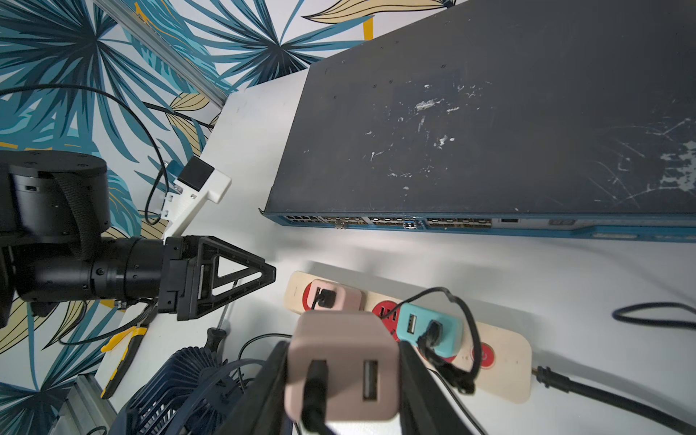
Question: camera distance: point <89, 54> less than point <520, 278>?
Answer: Nope

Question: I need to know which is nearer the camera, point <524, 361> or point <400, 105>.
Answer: point <524, 361>

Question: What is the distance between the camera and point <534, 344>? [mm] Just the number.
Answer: 201

